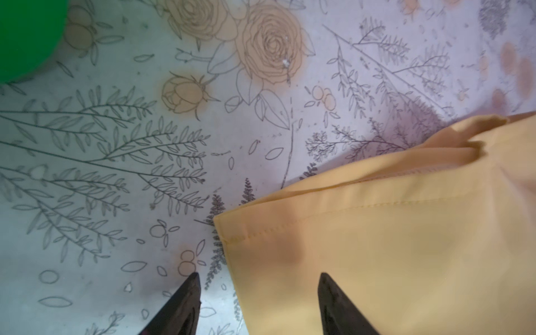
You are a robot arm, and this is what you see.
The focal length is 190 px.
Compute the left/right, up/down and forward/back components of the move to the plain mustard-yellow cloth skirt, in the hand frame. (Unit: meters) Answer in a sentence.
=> To land the fingertips on the plain mustard-yellow cloth skirt, translate the gripper 0.102 metres right, 0.005 metres up and 0.033 metres forward.
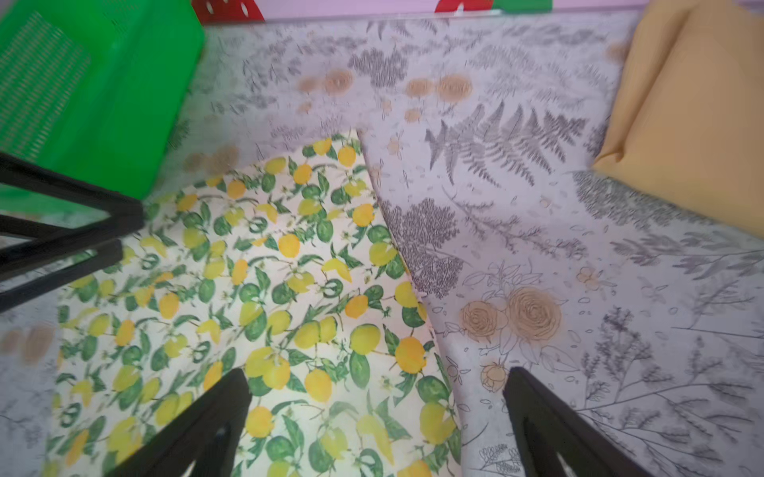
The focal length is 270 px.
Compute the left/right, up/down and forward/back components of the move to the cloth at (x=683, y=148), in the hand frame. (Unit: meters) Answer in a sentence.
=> To land the fingertips on the cloth at (x=683, y=148), translate the gripper 0.242 metres right, 0.050 metres up and 0.158 metres forward.
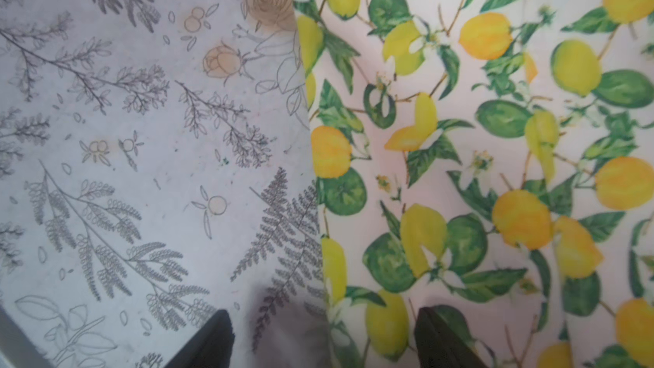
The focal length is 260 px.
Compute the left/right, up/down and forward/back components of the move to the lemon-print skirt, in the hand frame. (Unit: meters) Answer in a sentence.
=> To land the fingertips on the lemon-print skirt, translate the gripper 0.080 metres right, 0.073 metres up and 0.062 metres forward.
